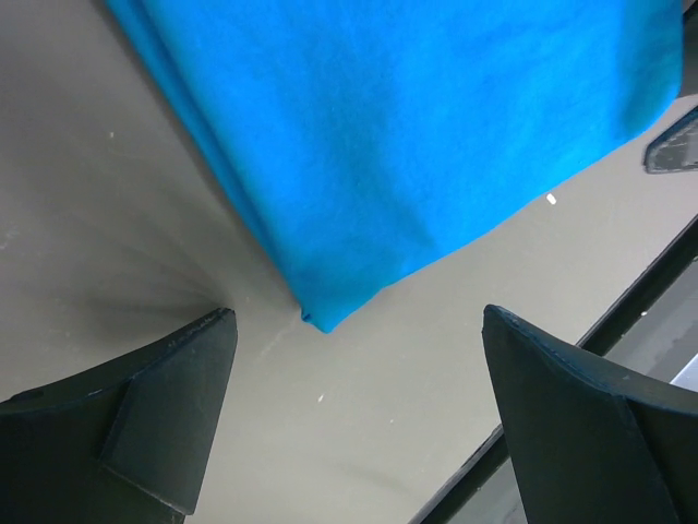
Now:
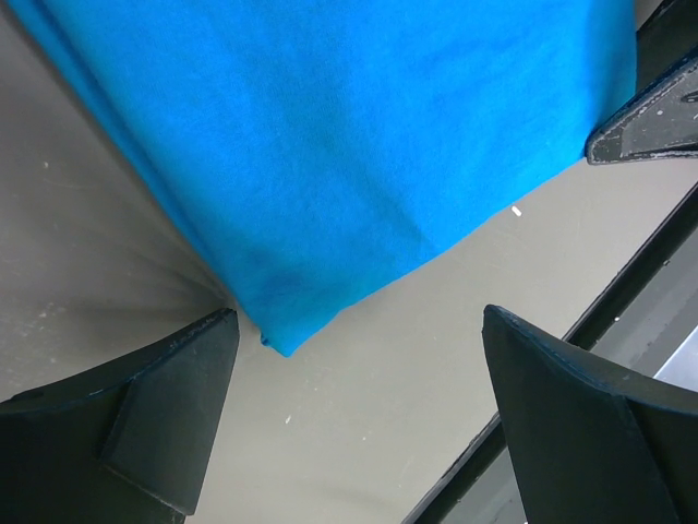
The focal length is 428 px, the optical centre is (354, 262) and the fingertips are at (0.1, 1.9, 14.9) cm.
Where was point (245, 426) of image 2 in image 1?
[278, 402]
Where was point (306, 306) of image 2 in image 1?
[349, 283]
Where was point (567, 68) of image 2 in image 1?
[612, 53]
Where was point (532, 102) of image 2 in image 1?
[577, 87]
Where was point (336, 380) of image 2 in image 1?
[368, 361]
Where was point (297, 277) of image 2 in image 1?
[342, 253]
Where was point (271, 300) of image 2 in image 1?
[315, 275]
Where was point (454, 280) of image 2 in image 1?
[486, 264]
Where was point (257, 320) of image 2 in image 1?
[301, 295]
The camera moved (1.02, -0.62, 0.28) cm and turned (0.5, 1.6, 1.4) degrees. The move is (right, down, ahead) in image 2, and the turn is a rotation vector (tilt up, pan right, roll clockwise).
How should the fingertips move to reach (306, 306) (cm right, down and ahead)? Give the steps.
In image 1: (349, 283)
Lens distortion: small
Without the rotation = (349, 283) rotated by (-0.5, -1.6, -1.4) degrees = (338, 287)
Parallax in x = 338 − 306 = 32 px
Pixels from centre = 338 − 354 = -16 px
Depth = (focal length × move right − pixels from centre × move ahead) ÷ parallax = (428 × 1.02 − (-16) × 0.28) ÷ 32 = (436.56 − (-4.48)) ÷ 32 = 441.04 ÷ 32 = 13.8 cm
Right of the camera = (x − centre x) × depth ÷ focal length = (306 − 354) × 13.8 ÷ 428 = -1.5 cm
Down from the camera = (y − centre y) × depth ÷ focal length = (306 − 262) × 13.8 ÷ 428 = 1.4 cm
From the fingertips = (right, down, depth) − fingertips = (-1.5, 1.4, 13.8) − (0.1, 1.9, 14.9) = (-1.6, -0.5, -1.1) cm
If I closed now, would that point be between the fingertips? maybe
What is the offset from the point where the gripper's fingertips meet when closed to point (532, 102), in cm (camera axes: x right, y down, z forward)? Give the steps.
In image 1: (577, 87)
Lens distortion: small
Without the rotation = (577, 87) rotated by (-0.5, -1.6, -1.4) degrees = (557, 89)
Parallax in x = 557 − 532 = 25 px
Pixels from centre = 557 − 354 = 203 px
Depth = (focal length × move right − pixels from centre × move ahead) ÷ parallax = (428 × 1.02 − 203 × 0.28) ÷ 25 = (436.56 − 56.84) ÷ 25 = 379.72 ÷ 25 = 15.2 cm
Right of the camera = (x − centre x) × depth ÷ focal length = (532 − 354) × 15.2 ÷ 428 = 6.3 cm
Down from the camera = (y − centre y) × depth ÷ focal length = (102 − 262) × 15.2 ÷ 428 = -5.7 cm
From the fingertips = (right, down, depth) − fingertips = (6.3, -5.7, 15.2) − (0.1, 1.9, 14.9) = (6.2, -7.6, 0.3) cm
If I closed now, would that point be between the fingertips? no
